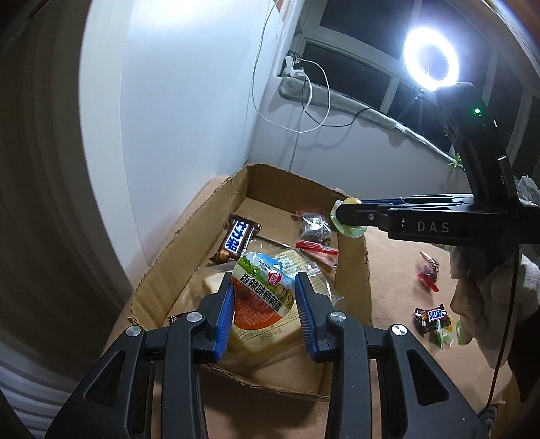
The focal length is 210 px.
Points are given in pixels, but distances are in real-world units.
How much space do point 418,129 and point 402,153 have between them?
0.145 metres

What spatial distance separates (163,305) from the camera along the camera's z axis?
152 mm

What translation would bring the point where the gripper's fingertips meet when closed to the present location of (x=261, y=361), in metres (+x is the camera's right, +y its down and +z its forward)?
(-0.004, 0.071, 0.005)

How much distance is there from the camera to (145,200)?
6.93 inches

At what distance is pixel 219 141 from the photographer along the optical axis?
35.6 centimetres

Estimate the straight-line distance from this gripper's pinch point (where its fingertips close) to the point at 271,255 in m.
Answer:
0.116

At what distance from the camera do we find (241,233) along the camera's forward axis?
0.234 meters

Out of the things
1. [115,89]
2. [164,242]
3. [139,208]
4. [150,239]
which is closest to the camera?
[115,89]

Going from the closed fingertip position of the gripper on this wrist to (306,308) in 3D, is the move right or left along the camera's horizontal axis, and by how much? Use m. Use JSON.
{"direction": "right", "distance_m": 0.018}

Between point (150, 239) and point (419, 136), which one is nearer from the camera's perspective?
point (150, 239)

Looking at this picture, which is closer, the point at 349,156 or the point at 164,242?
the point at 164,242

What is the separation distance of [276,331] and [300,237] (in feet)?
0.455

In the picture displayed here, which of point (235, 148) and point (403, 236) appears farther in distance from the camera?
point (235, 148)

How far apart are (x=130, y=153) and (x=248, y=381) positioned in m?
0.201

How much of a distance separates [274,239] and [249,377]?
168 mm

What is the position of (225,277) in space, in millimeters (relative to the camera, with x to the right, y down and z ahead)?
(-23, 30, 112)

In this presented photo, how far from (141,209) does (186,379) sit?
171mm

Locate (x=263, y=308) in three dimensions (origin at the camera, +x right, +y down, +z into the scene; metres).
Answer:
(-0.002, 0.046, 0.107)

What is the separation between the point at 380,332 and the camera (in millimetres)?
68

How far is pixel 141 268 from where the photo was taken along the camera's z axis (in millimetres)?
185

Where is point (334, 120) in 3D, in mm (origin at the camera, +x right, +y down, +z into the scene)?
(232, -354, 620)

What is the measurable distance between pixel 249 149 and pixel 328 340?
71.2 centimetres

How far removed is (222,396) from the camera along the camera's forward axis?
12.1 cm

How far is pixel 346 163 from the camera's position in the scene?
708 mm

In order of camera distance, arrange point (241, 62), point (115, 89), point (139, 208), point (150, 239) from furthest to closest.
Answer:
1. point (241, 62)
2. point (150, 239)
3. point (139, 208)
4. point (115, 89)

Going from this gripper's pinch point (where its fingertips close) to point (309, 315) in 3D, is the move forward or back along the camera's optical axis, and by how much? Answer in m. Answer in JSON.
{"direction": "back", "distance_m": 0.050}

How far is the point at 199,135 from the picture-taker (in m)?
0.258
